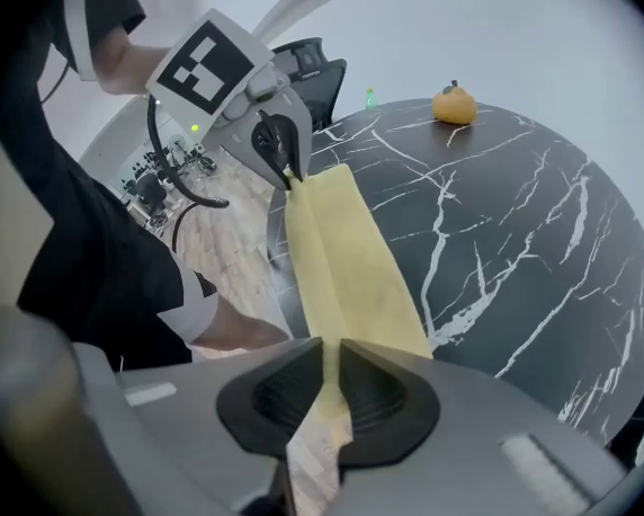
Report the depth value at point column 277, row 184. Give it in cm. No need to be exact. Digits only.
20

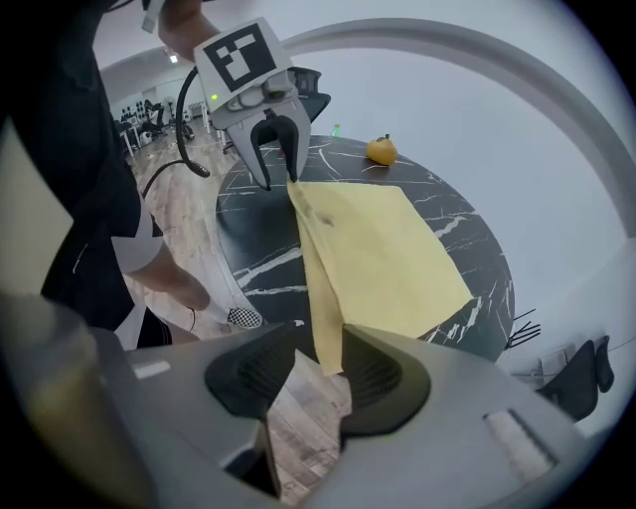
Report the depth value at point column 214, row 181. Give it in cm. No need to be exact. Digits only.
140

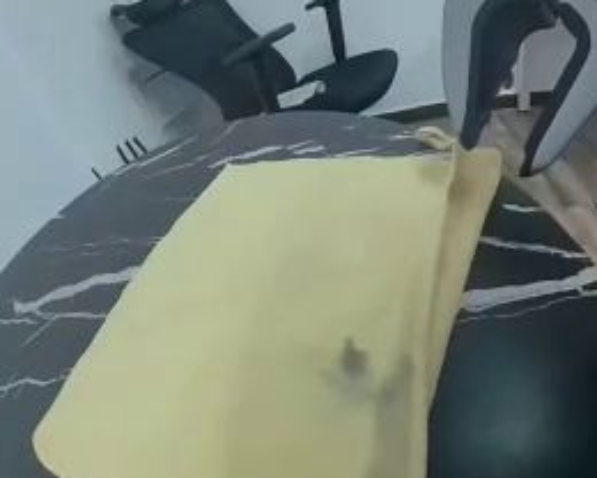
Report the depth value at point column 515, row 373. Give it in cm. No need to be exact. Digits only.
12

